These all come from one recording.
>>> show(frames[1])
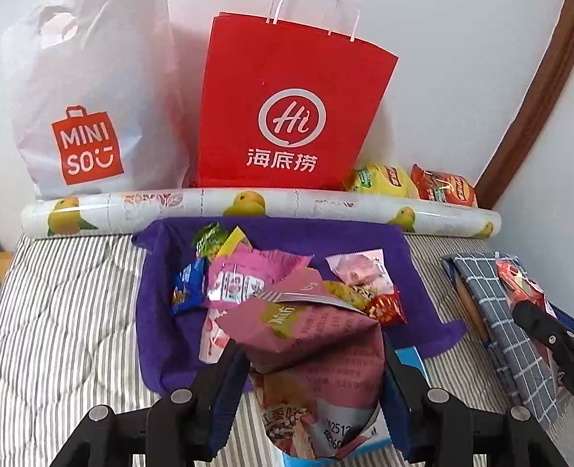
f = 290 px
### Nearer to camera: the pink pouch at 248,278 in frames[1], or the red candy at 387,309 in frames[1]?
The pink pouch.

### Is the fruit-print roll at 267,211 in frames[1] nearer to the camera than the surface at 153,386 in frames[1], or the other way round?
The surface at 153,386 in frames[1].

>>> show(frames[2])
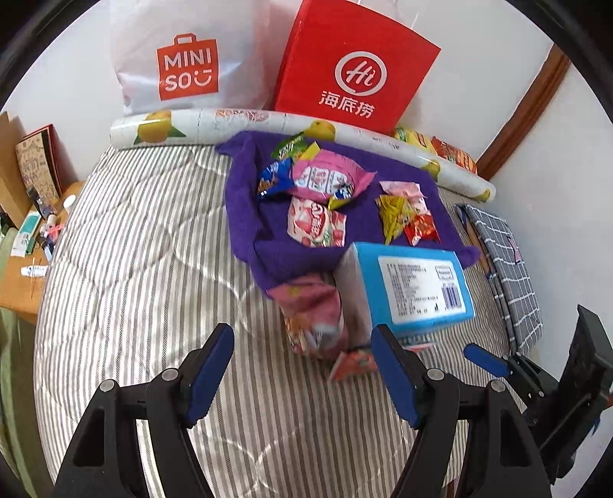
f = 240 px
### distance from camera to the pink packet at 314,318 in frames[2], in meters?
0.173 m.

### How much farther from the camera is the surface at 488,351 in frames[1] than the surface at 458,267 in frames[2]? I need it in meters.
0.092 m.

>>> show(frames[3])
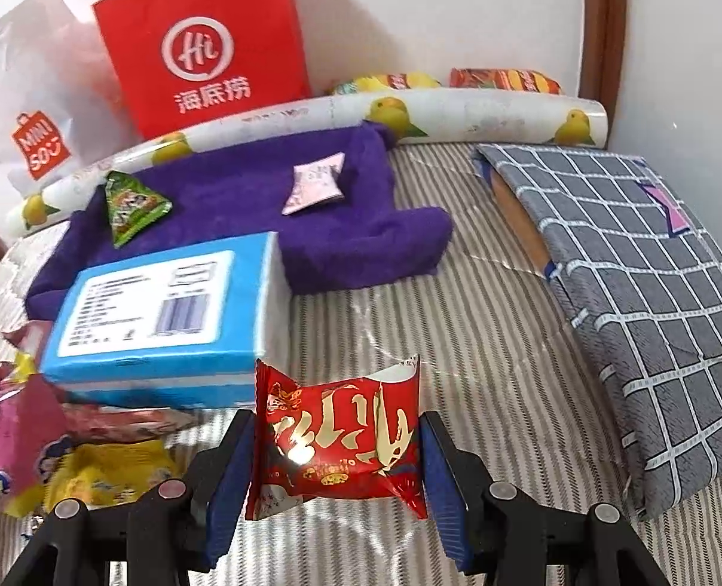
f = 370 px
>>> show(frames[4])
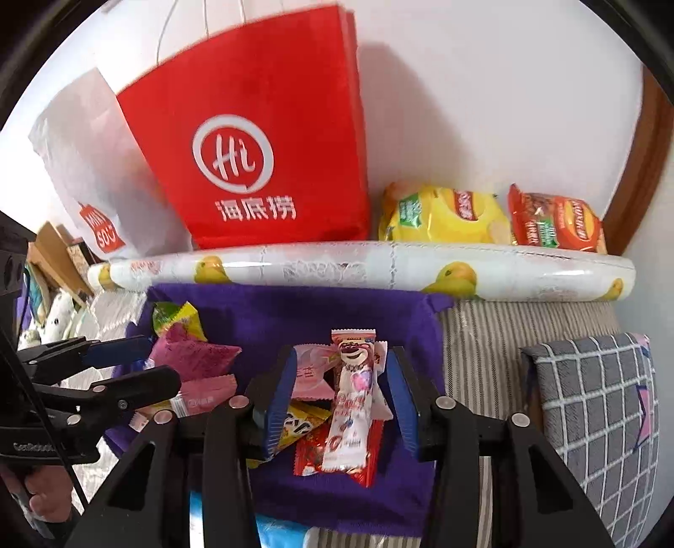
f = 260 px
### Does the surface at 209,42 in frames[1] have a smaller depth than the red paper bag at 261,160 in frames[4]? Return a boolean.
False

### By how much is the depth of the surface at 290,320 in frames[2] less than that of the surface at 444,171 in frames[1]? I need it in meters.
0.431 m.

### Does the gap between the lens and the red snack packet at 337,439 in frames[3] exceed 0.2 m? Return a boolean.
False

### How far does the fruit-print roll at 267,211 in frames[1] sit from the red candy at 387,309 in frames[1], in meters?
0.193 m.

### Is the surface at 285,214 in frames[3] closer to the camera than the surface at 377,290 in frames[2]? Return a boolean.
False

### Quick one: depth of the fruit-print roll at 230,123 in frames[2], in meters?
0.274 m.

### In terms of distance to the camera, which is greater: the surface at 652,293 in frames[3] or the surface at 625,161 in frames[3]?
The surface at 625,161 in frames[3].

